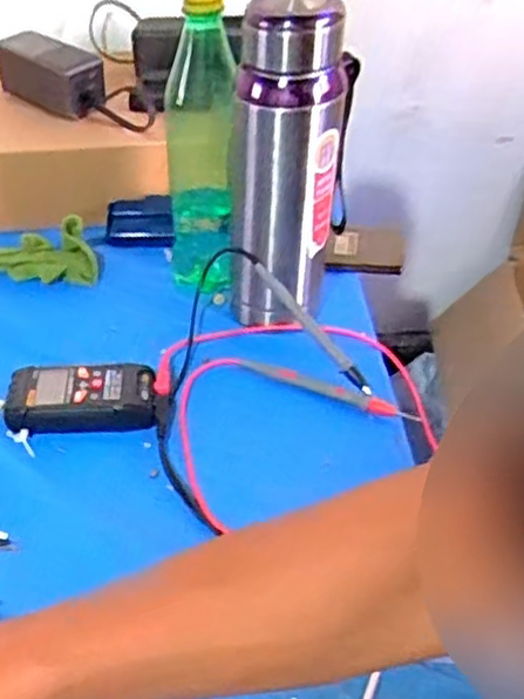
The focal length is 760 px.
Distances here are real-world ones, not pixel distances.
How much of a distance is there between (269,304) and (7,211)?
1.058 ft

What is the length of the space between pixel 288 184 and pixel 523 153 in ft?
2.03

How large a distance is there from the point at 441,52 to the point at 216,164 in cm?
43.1

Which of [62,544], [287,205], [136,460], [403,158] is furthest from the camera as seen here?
[403,158]

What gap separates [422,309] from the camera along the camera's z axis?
121.7 cm

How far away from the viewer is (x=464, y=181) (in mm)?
1116

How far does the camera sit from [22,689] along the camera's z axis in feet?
0.96

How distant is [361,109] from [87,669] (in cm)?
89.1

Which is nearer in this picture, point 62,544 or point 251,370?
point 62,544

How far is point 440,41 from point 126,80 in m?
0.38

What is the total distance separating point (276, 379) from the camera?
0.61 meters

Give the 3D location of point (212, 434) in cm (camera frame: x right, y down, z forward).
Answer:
(-4.0, 6.8, 60.0)

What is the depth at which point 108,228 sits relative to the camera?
0.77 m

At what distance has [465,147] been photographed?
3.557 feet

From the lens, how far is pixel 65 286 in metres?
0.72

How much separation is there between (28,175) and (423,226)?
58.4 cm

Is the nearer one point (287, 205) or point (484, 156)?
point (287, 205)

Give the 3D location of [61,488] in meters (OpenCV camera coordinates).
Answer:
(-0.144, 0.099, 0.522)

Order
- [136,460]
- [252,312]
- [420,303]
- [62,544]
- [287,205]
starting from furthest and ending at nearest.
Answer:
[420,303], [252,312], [287,205], [136,460], [62,544]

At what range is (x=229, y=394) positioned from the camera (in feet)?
2.02

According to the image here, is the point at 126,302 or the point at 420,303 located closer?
the point at 126,302

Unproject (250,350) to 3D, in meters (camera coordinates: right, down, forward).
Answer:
(-0.012, 0.003, 0.637)

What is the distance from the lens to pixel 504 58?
1.06 metres
